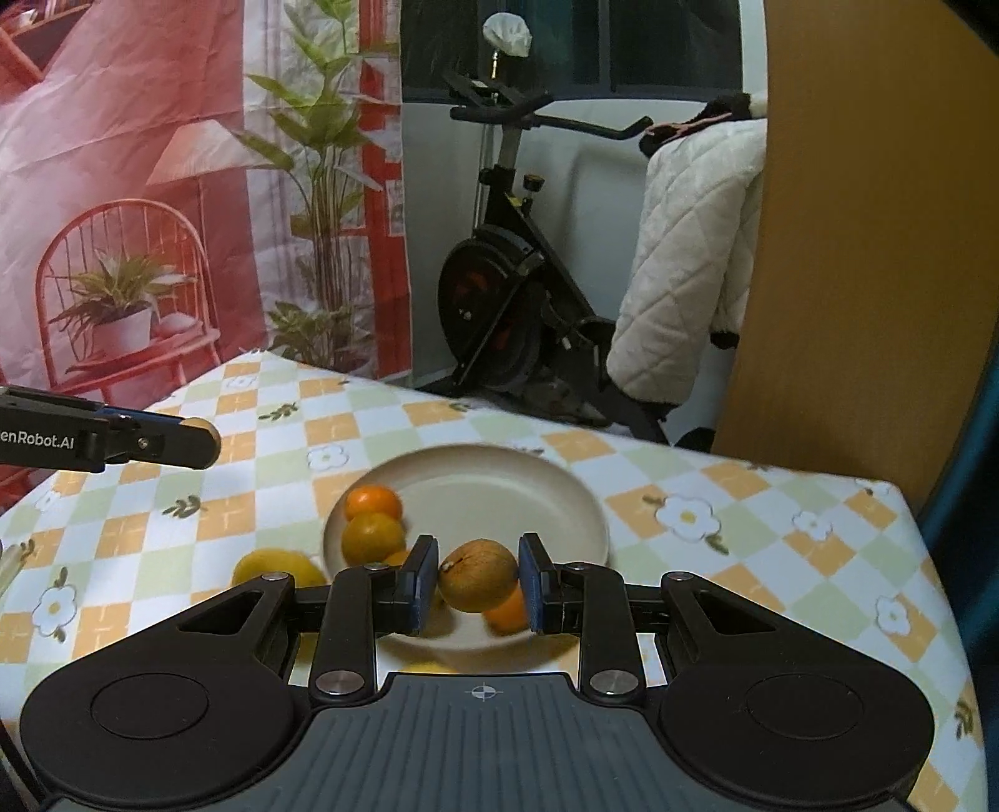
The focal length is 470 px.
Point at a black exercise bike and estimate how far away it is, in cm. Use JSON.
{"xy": [515, 311], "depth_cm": 123.9}
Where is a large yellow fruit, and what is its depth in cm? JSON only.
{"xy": [373, 536], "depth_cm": 28.4}
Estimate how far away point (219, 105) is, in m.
0.665
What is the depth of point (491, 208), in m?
1.183
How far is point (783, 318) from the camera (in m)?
0.443
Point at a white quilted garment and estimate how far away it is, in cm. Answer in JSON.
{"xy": [692, 269], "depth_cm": 62.0}
